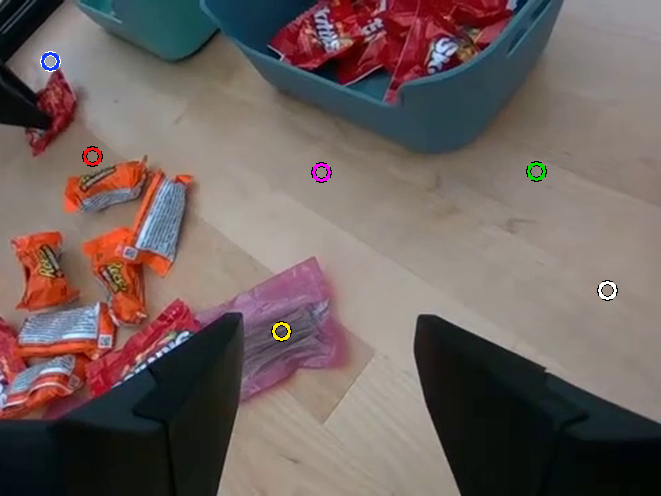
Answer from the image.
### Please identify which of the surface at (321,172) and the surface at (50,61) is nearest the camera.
The surface at (321,172).

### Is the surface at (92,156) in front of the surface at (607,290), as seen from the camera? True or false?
False.

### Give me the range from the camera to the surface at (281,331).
25.6 centimetres.

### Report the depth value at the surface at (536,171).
25.8 centimetres.

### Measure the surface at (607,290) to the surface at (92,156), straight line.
38.7 centimetres.

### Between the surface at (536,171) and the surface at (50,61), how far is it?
50.2 centimetres.

